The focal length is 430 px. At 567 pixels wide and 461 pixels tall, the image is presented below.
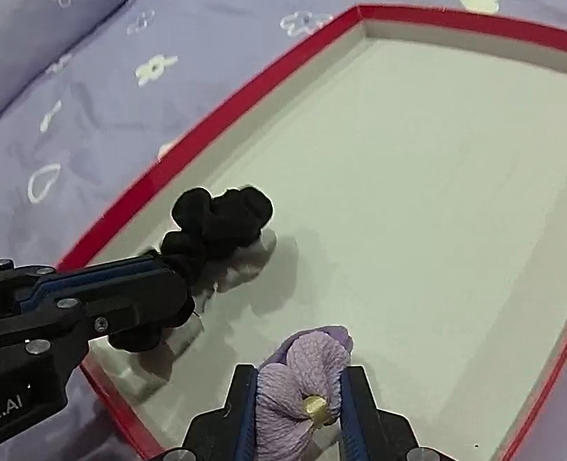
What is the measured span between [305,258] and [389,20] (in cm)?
20.2

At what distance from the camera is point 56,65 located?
1.633 feet

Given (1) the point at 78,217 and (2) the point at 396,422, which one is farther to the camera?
(1) the point at 78,217

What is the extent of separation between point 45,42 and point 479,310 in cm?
59.2

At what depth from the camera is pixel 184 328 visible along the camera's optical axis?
186 mm

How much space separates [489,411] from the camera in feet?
0.385

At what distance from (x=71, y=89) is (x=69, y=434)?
0.388 metres

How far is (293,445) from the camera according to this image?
114 millimetres

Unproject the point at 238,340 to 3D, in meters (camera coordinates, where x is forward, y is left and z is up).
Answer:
(0.173, 0.019, -0.045)

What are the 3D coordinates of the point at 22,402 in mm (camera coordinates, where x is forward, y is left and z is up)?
(88, 67, -42)

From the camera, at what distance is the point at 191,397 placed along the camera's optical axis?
0.163 metres

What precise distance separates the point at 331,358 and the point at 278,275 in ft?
0.215

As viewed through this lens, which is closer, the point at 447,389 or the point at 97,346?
the point at 447,389

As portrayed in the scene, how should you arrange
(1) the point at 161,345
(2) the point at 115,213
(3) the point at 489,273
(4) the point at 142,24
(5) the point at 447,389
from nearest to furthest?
(5) the point at 447,389, (3) the point at 489,273, (1) the point at 161,345, (2) the point at 115,213, (4) the point at 142,24

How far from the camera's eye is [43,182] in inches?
12.38

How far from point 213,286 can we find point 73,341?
86mm

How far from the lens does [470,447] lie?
0.367 ft

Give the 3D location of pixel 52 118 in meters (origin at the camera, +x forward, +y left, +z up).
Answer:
(0.400, 0.244, 0.123)

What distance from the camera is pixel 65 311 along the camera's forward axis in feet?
0.392

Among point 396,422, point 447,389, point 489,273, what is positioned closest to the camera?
point 396,422

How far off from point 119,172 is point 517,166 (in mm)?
246

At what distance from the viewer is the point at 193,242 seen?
0.567 ft

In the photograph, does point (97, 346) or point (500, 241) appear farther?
point (97, 346)
